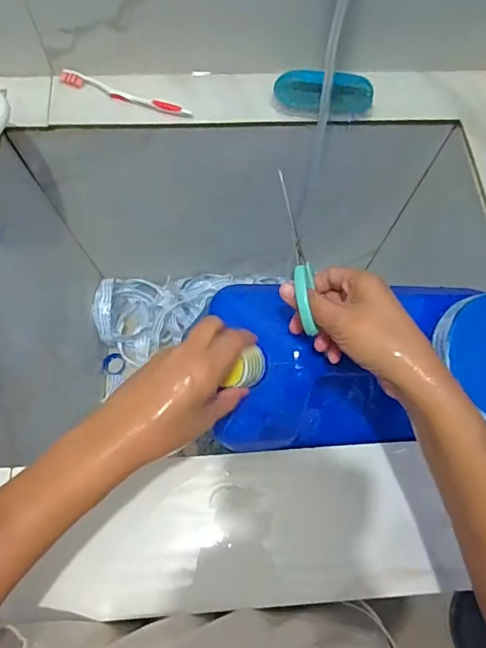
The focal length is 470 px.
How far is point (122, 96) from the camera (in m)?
0.596
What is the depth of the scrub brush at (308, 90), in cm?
59.4
